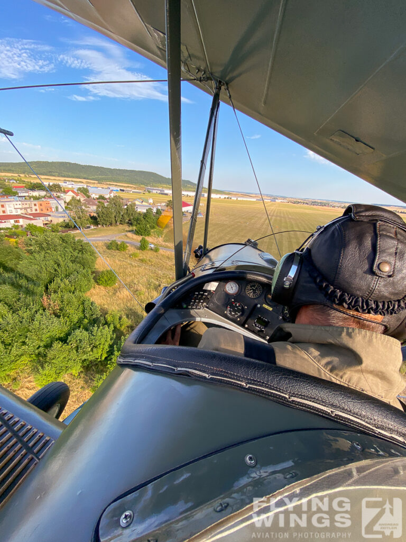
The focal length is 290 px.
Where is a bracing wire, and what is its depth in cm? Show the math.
Location: (71, 220)
Endpoints: (1, 132), (142, 309)
Span in pixels = √((142 - 1)² + (309 - 132)²) = 226 px
Real span ≈ 117.0 cm
Depth = focal length × real span / span in pixels = 290 × 117.0 / 226 = 150.1 cm
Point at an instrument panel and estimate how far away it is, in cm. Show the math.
Location: (239, 304)
Endpoints: (190, 292), (285, 316)
Span in pixels = √((285 - 190)² + (316 - 292)²) = 98 px
Real span ≈ 38.3 cm
Depth = focal length × real span / span in pixels = 290 × 38.3 / 98 = 113.3 cm
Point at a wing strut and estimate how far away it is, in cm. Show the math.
Location: (201, 175)
Endpoints: (183, 273), (219, 81)
Span in pixels = √((219 - 183)² + (273 - 81)²) = 195 px
Real span ≈ 82.7 cm
Depth = focal length × real span / span in pixels = 290 × 82.7 / 195 = 123.0 cm
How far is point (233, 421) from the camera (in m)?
0.451
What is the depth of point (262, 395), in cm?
46.7
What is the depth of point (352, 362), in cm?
49.5
